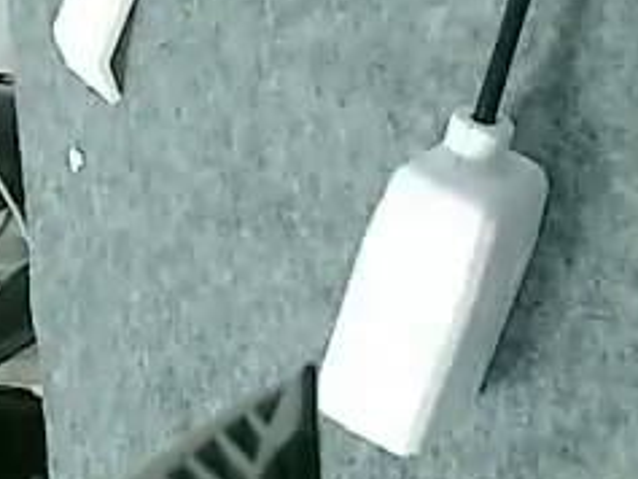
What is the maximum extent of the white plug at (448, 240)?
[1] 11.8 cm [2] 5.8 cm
2
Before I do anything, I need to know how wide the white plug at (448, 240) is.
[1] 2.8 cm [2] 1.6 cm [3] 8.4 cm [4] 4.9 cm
1
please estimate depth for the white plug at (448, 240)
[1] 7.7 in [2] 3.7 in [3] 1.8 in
1
